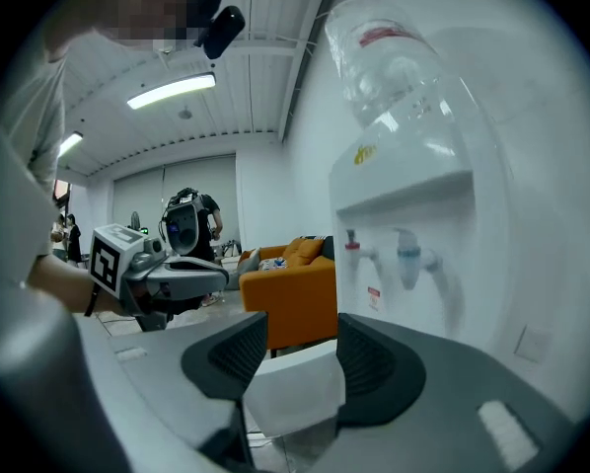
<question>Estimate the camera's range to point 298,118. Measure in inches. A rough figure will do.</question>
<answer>72 in or so.</answer>
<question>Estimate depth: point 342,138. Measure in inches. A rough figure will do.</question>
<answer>It's about 35 in away.</answer>
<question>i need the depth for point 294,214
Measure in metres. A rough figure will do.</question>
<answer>It's 2.75 m away.</answer>
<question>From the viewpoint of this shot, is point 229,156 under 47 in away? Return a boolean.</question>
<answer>false</answer>
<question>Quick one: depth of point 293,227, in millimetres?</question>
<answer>It's 2775 mm away.</answer>
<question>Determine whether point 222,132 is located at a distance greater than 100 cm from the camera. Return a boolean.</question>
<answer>true</answer>
